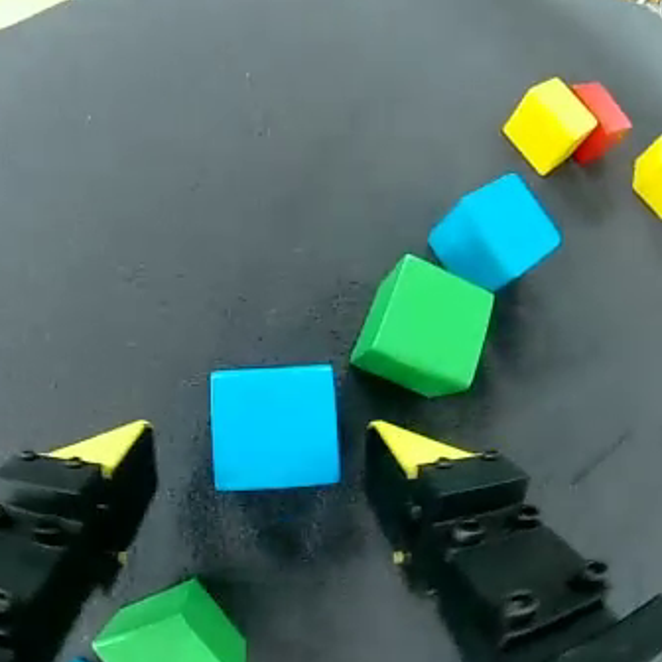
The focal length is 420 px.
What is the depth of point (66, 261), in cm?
14.0
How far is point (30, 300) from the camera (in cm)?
13.4
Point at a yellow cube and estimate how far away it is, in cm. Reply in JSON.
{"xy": [552, 121], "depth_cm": 14.0}
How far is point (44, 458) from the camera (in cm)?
7.2
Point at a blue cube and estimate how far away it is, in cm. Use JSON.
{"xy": [272, 416], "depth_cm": 9.5}
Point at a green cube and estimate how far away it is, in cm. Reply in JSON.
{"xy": [422, 337], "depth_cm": 10.4}
